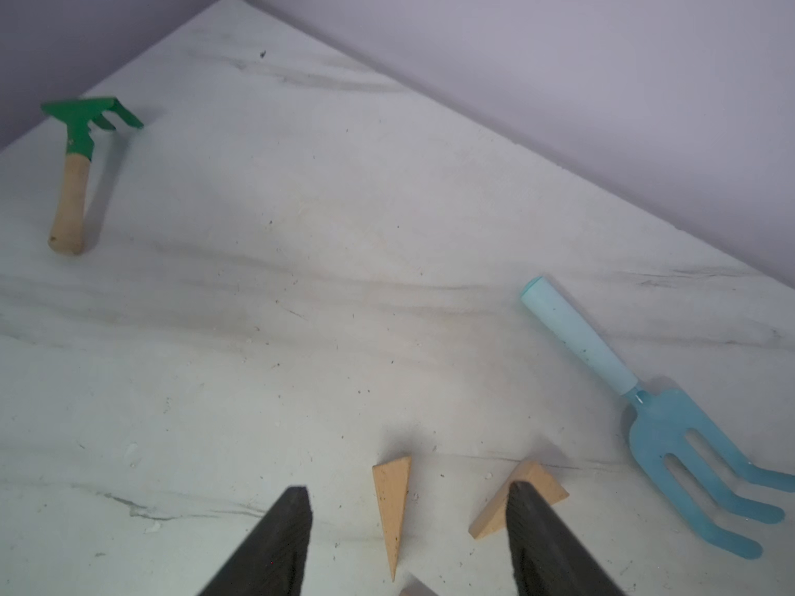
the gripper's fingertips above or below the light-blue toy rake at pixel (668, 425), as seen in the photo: Below
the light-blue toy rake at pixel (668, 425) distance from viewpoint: 258 millimetres
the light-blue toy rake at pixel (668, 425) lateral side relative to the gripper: Right
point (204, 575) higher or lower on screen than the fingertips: Lower
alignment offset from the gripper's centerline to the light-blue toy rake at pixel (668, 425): Right: 192 millimetres; down: 101 millimetres
